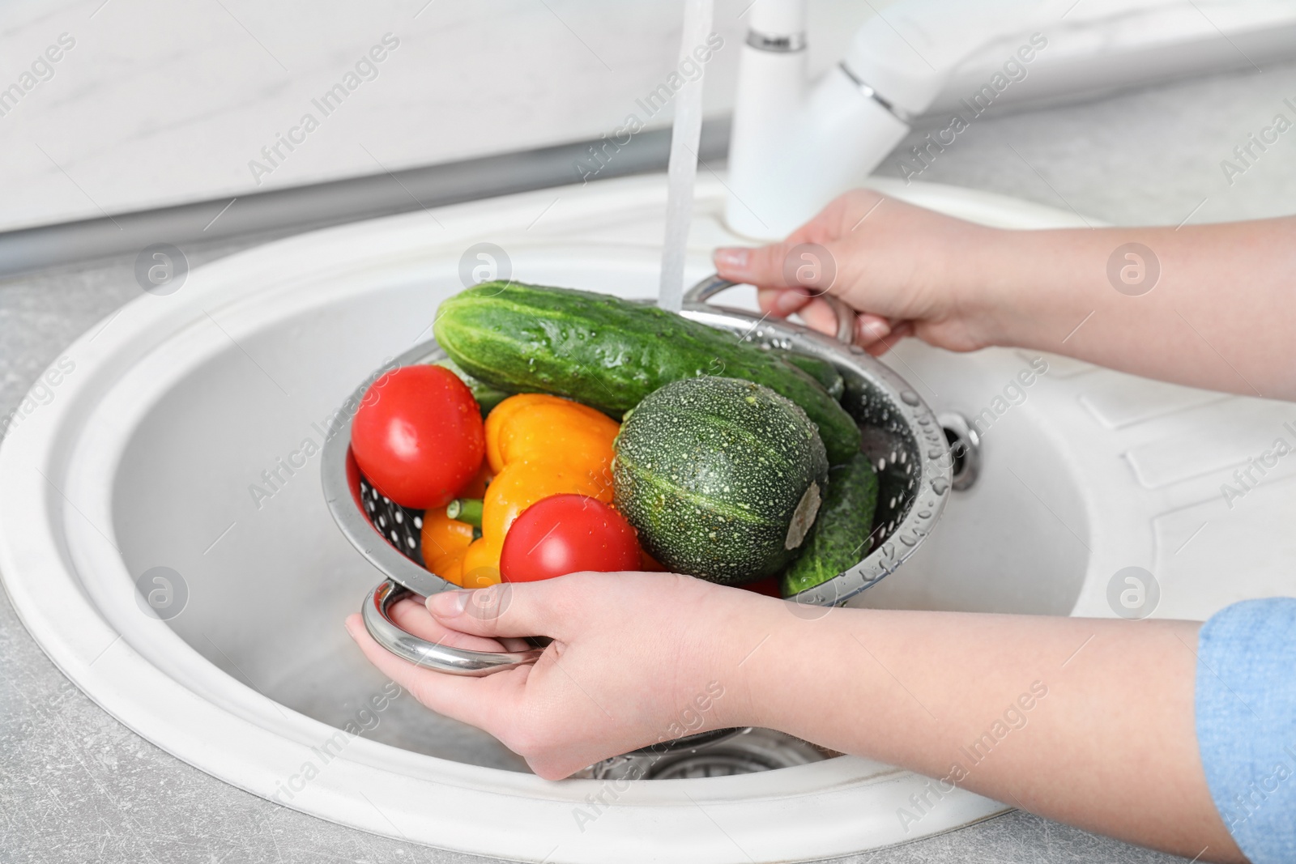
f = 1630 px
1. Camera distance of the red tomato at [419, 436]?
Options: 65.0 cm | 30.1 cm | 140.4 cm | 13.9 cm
65.0 cm
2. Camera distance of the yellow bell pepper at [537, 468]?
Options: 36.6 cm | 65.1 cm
65.1 cm
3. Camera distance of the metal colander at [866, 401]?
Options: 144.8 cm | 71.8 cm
71.8 cm
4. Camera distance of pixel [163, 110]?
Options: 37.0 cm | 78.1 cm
78.1 cm
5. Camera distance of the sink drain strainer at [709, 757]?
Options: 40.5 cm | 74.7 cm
74.7 cm
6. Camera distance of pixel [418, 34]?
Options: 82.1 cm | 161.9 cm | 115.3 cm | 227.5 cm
82.1 cm
